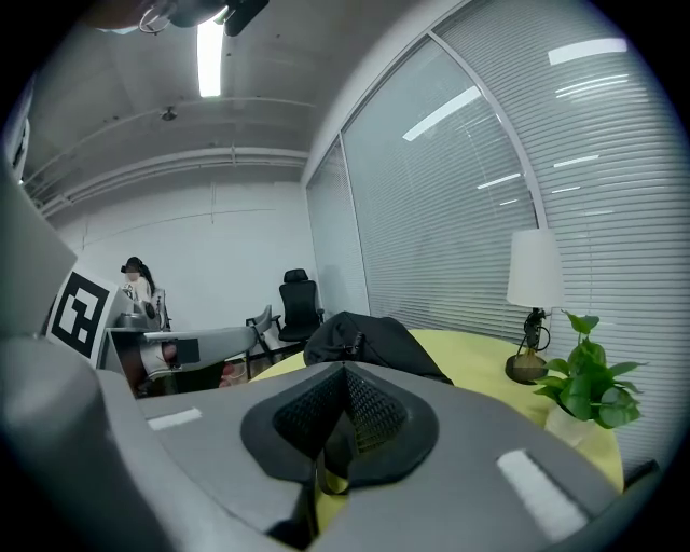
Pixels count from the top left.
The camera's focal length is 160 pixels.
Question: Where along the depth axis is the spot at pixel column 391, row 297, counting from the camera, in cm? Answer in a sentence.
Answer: The spot at pixel column 391, row 297 has a depth from the camera of 111.1 cm.

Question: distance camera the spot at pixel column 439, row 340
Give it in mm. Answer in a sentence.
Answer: The camera is separated from the spot at pixel column 439, row 340 by 670 mm.

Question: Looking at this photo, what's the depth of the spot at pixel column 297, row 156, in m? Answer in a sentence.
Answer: From where the picture was taken, the spot at pixel column 297, row 156 is about 1.997 m away.

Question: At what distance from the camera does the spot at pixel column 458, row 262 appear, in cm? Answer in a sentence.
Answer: Looking through the camera, the spot at pixel column 458, row 262 is about 67.8 cm away.

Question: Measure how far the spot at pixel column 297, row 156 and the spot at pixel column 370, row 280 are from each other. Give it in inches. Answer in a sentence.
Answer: The straight-line distance between the spot at pixel column 297, row 156 and the spot at pixel column 370, row 280 is 83.3 in.

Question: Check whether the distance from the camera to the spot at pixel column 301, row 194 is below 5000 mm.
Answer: Yes

